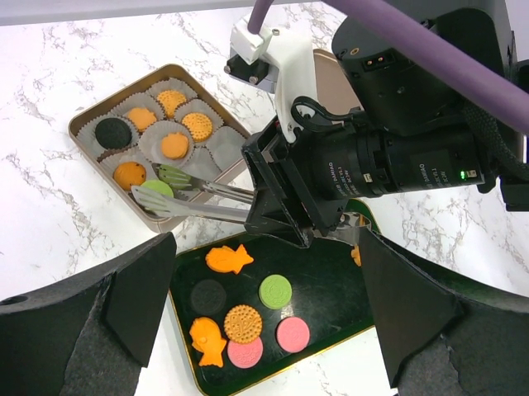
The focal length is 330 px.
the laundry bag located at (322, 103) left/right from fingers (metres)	Can't see any laundry bag
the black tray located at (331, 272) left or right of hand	right
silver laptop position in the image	No silver laptop in this image
